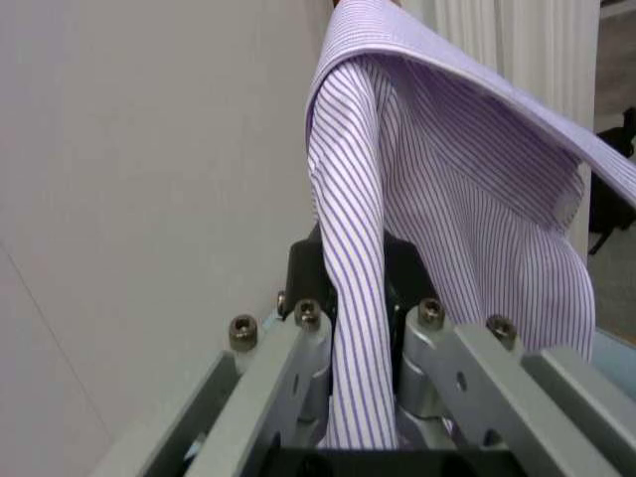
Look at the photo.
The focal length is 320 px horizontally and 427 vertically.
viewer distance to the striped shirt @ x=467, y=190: 17 centimetres
